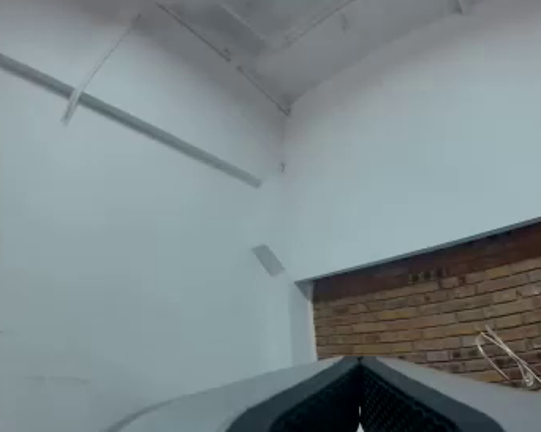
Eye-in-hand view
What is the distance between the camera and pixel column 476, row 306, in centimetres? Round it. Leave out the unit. 74
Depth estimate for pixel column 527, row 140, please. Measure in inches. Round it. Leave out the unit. 25
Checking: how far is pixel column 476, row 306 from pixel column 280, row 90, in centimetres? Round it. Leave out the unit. 234
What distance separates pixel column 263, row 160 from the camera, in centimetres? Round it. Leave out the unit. 187
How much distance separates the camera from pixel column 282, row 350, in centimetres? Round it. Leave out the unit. 135
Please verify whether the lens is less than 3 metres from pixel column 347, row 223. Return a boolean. True
